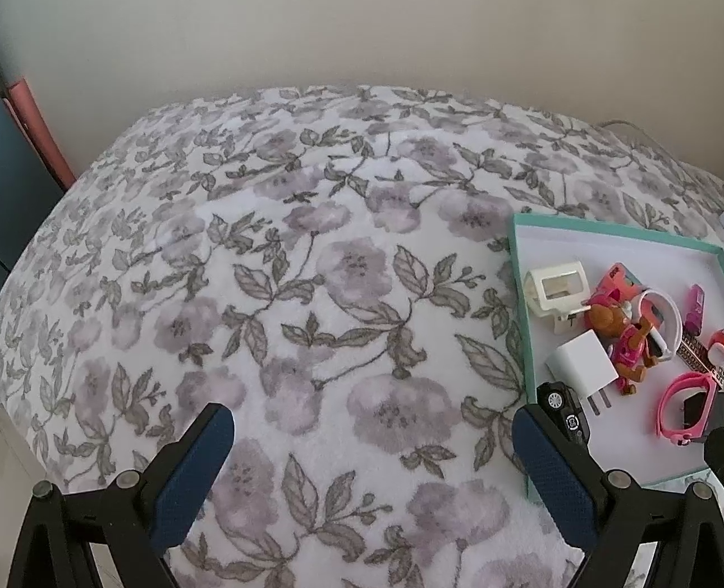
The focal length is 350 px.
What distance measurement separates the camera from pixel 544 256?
280mm

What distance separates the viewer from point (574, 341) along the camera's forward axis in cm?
20.7

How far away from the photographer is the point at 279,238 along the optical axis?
332mm

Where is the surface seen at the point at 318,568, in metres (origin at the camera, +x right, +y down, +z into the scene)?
(-0.030, 0.179, 0.172)

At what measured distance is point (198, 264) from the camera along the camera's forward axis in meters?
0.328

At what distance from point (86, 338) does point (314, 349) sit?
27.9 cm

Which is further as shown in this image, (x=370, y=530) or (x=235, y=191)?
(x=235, y=191)

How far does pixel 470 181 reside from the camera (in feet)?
1.137

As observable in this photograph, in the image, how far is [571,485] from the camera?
0.209 ft

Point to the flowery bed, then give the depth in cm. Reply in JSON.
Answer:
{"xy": [283, 284], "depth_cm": 30.0}

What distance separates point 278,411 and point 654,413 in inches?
11.77

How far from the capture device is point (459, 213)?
317 mm

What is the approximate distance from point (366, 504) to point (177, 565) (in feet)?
0.522

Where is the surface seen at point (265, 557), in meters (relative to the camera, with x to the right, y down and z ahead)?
(-0.067, 0.177, 0.177)

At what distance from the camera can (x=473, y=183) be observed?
0.345 metres

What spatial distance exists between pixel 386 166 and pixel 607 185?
0.879 ft

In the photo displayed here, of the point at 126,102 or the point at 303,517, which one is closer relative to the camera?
the point at 303,517
